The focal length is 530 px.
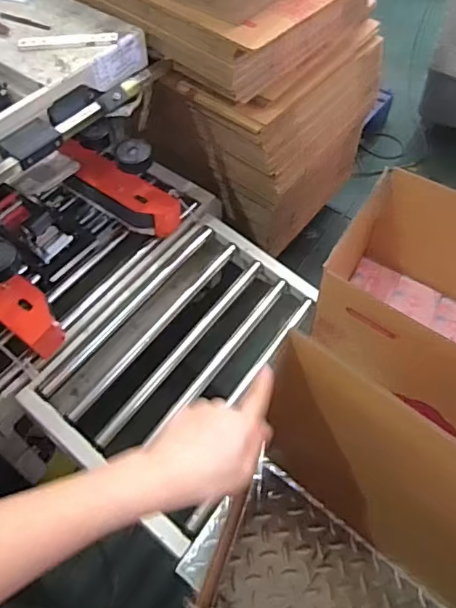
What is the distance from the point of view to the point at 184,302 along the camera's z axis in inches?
46.72

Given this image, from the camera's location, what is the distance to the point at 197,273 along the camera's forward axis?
1.27 meters

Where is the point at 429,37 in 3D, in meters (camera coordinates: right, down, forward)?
(0.771, -1.016, 1.885)

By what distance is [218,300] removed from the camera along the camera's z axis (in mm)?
1236

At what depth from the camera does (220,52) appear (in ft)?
3.19

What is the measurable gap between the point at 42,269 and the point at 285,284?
559mm

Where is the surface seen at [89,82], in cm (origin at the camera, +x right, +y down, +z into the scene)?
(-27.1, -43.4, 98.6)

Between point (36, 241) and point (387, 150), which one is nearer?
point (36, 241)

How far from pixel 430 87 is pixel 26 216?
4.921ft

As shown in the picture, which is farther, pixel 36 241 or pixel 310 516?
pixel 36 241

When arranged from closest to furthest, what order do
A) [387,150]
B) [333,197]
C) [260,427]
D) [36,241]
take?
[260,427] → [36,241] → [333,197] → [387,150]

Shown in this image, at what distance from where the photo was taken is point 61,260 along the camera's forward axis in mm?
1244

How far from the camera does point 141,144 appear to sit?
104.4 centimetres

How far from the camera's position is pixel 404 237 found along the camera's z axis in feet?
3.32

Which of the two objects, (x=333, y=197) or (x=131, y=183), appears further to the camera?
(x=333, y=197)

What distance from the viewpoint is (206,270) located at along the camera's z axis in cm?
124.2

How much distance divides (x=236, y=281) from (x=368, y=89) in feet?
2.19

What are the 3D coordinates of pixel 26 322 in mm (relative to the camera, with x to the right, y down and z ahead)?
(-390, 29, 1055)

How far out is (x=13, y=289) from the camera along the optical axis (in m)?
1.07

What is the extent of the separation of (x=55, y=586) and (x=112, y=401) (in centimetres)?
55.0

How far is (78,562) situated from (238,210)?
943mm

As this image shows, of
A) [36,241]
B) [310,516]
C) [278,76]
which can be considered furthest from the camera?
[36,241]

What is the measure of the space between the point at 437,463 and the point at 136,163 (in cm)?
75.2
